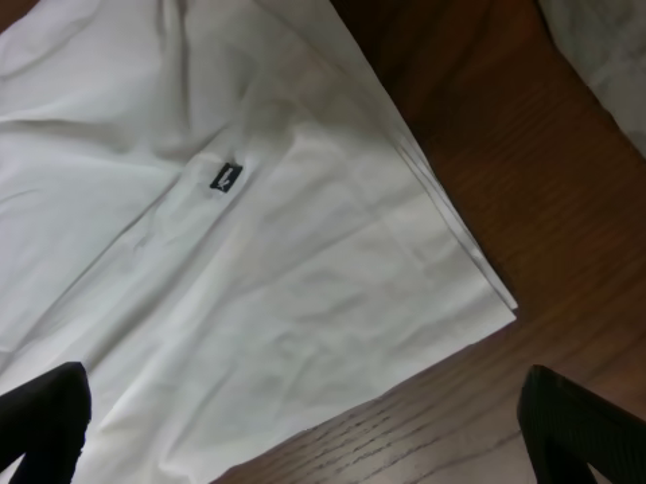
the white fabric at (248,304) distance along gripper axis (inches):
5.4
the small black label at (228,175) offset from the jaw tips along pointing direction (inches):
6.6
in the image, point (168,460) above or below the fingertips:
below
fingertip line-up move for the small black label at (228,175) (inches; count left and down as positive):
[+1.7, -0.1]
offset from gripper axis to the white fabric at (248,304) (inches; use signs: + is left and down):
[+1.2, +2.5]
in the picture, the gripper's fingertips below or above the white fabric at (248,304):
below
